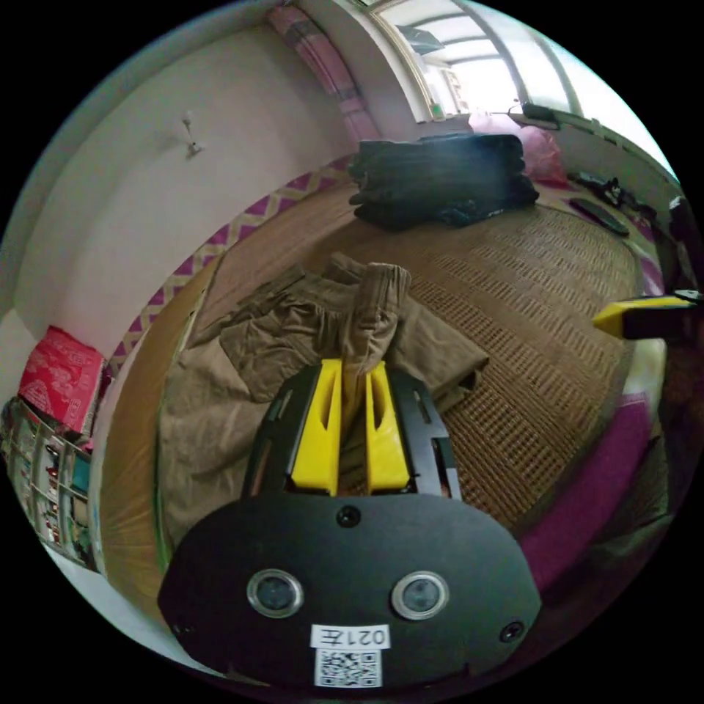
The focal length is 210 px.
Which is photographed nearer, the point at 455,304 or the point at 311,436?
the point at 311,436

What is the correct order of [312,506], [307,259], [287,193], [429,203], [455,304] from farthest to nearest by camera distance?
[287,193] → [307,259] → [429,203] → [455,304] → [312,506]

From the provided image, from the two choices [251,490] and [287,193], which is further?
[287,193]

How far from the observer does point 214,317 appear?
0.551m

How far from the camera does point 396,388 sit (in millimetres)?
98

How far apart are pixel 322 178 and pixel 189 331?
1545 millimetres

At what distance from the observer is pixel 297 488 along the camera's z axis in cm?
6.0

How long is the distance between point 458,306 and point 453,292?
0.023 meters

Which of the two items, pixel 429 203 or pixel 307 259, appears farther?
pixel 307 259

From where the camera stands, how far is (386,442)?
0.073m

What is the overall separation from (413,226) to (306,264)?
0.855 ft

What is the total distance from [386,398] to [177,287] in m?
2.075

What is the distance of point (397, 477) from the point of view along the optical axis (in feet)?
0.201

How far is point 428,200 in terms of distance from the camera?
0.317 metres

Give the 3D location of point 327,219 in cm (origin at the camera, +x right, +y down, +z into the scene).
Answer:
(-10.6, -50.4, 65.4)

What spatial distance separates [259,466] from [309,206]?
1.305 metres

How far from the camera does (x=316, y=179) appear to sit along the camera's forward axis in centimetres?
126.7

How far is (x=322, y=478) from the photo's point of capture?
0.200 feet

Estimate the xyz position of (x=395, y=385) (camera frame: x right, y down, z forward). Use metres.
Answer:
(0.019, 0.013, 0.100)

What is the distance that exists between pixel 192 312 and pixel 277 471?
3.045 ft

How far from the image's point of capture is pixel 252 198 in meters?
1.189

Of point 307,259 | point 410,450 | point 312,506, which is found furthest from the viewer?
point 307,259

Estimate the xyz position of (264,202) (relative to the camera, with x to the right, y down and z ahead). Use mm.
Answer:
(-718, -1206, 1249)
